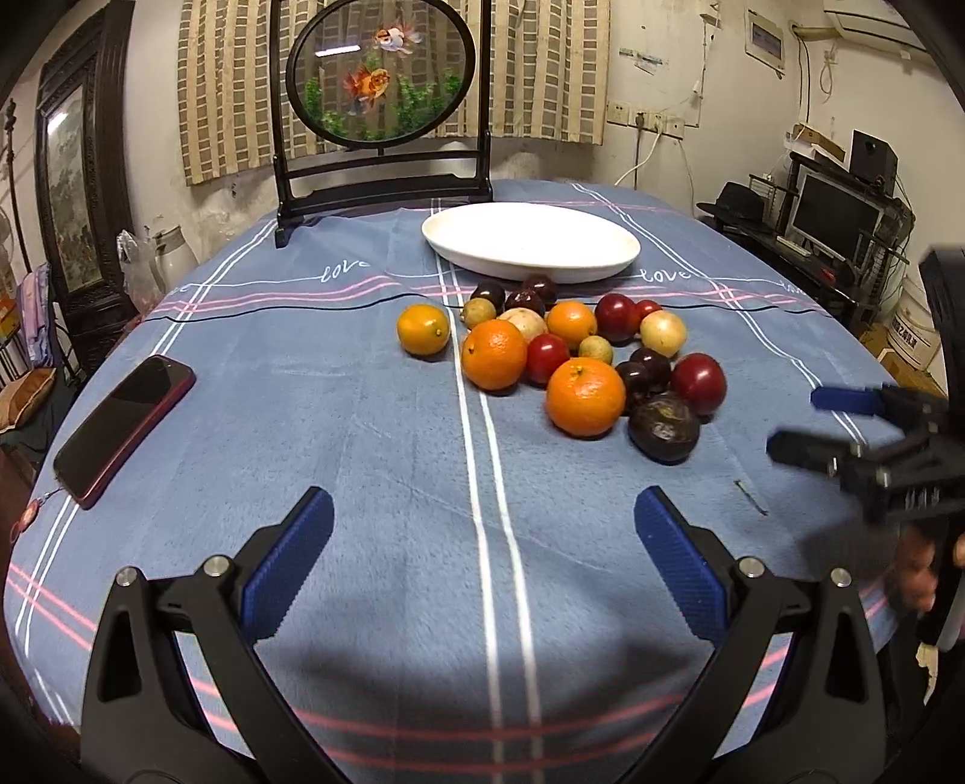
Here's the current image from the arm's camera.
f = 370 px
camera-frame move from the red plum located at (698, 383) to the round goldfish screen located at (380, 73): 29.3 cm left, 48.4 cm up and 20.9 cm forward
the round goldfish screen is the destination; in depth from the camera, the large orange located at (585, 397) goes farther
In the photo, the white oval plate located at (531, 242) appears, relative to the red plum, more to the left.
In the frame, the large orange located at (585, 397) relative to the round goldfish screen is on the right.
